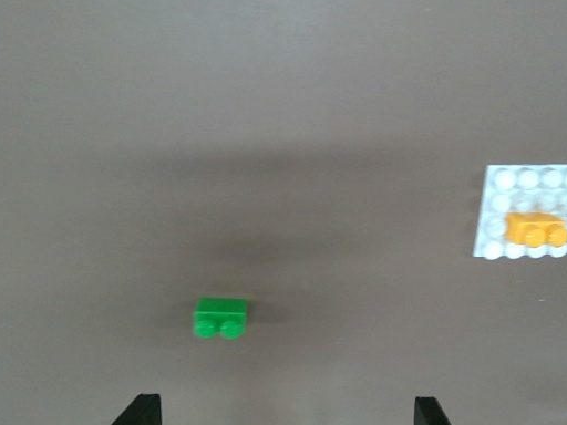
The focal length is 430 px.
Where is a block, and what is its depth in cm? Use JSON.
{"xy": [537, 229], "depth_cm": 54.9}
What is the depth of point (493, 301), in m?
0.635
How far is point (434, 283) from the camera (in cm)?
61.2
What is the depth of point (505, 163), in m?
0.552
